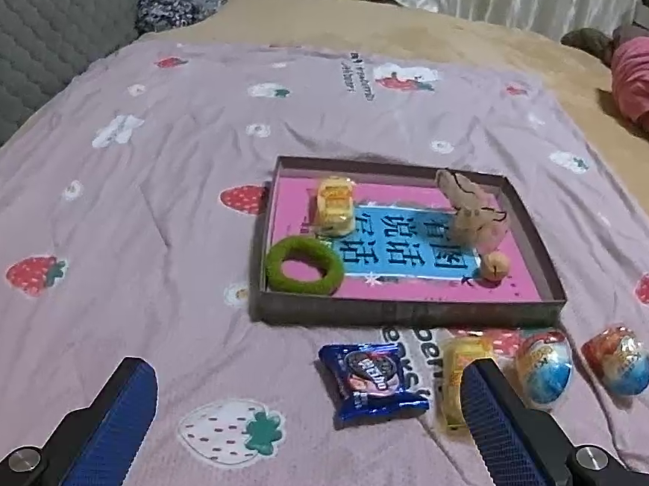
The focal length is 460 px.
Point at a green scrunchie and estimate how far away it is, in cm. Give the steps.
Position in the image: (305, 249)
Edge pixels: (265, 261), (343, 267)
Span in the image = sqrt((343 - 265)**2 + (267 - 261)**2) = 78 px
Physical span ~ 7.5 cm
Depth = focal length * physical span / span in the image = 460 * 7.5 / 78 = 44.2 cm
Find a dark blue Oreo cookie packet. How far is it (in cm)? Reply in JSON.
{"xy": [367, 373], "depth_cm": 34.6}
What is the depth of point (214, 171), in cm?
57.5
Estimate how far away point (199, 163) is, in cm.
58.6
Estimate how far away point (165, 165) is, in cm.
57.5
